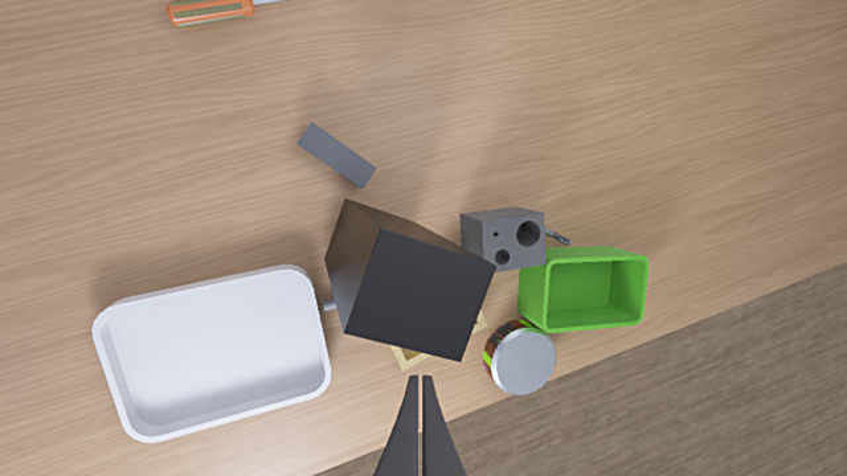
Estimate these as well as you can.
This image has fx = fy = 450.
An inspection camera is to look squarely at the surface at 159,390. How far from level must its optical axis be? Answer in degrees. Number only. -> 90
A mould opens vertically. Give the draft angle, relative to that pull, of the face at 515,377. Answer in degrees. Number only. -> 90
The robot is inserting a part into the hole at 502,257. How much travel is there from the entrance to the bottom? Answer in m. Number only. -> 0.018
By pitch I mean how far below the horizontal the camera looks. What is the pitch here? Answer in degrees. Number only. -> 72
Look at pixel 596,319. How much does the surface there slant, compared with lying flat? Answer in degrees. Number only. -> 88
